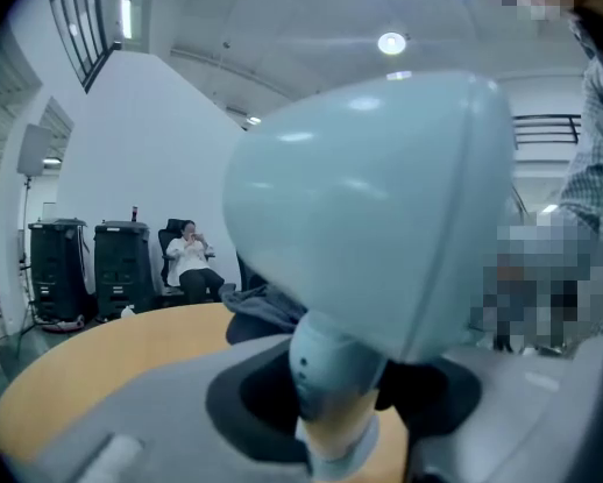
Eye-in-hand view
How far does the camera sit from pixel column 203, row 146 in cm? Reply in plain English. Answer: That's 216 centimetres.
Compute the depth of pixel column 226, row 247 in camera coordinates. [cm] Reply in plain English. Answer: Estimated at 248 centimetres.
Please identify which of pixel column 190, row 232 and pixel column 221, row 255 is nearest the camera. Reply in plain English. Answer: That would be pixel column 190, row 232.
